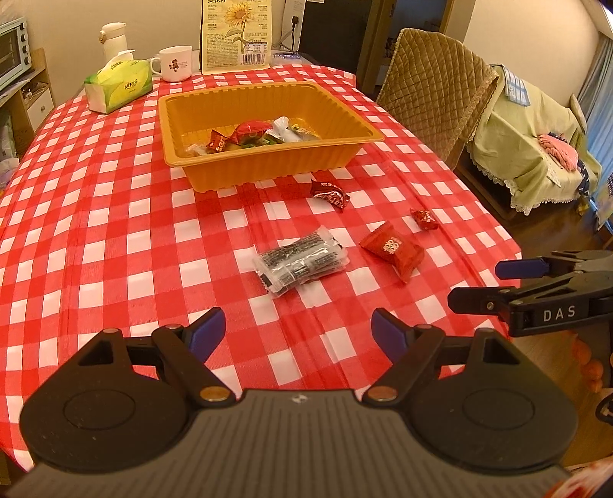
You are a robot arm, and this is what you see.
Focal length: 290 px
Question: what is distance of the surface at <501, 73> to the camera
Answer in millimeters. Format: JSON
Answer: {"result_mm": 1347}

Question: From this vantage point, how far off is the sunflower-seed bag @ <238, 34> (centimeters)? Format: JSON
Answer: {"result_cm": 59.6}

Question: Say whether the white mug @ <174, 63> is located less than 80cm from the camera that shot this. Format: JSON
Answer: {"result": true}

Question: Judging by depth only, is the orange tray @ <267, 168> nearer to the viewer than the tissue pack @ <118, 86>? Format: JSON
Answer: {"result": true}

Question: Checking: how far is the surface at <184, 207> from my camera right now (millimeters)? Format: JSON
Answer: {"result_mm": 314}

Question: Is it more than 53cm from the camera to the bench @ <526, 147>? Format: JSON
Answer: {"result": true}

